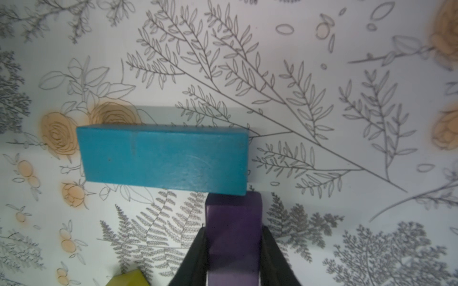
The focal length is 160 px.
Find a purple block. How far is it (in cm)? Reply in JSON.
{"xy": [232, 212], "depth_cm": 7.9}
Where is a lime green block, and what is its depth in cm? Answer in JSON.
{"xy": [132, 276], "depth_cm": 11.4}
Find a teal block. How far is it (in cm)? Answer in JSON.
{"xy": [196, 159], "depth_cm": 7.7}
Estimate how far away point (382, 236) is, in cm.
8.7
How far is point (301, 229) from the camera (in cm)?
9.3
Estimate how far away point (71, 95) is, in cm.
9.5
